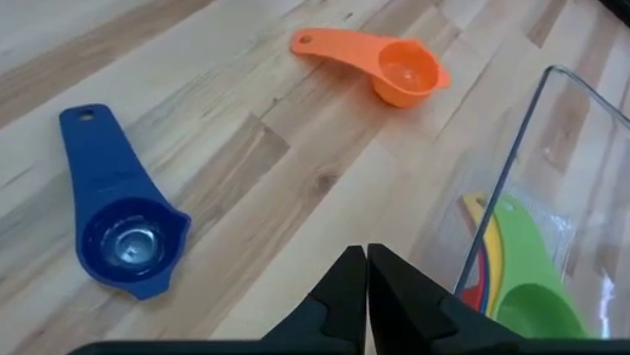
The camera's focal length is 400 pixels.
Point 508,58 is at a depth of 44.9 centimeters.
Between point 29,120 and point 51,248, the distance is 8.4 centimeters.
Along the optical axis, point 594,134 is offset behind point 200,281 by 20.4 centimeters.
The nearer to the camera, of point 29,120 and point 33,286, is point 33,286.
